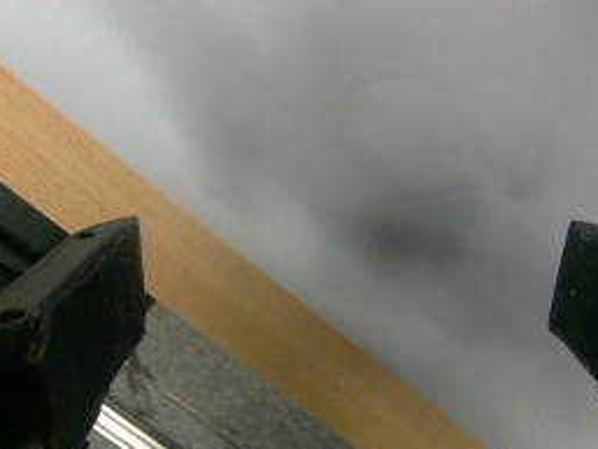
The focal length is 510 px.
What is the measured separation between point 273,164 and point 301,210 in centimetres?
1.5

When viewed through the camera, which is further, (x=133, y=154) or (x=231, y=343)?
(x=231, y=343)

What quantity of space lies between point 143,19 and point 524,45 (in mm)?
87

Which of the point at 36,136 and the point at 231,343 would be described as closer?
the point at 36,136

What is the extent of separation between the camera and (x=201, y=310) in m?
0.163

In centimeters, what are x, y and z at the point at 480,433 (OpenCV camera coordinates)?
(5.7, 6.6, 15.9)

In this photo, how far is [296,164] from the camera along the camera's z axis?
0.423 feet

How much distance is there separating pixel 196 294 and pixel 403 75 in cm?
9.1

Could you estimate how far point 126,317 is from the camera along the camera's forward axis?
8.4 cm

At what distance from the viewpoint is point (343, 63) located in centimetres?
11.7

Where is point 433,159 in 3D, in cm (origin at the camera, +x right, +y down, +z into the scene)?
(3.3, -1.6, 12.4)

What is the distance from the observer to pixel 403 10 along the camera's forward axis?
0.110 metres

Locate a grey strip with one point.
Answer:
(147, 443)

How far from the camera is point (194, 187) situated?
0.135 m

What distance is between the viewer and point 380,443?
18.4 centimetres

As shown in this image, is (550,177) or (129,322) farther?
(550,177)

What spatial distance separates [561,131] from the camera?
0.117 meters
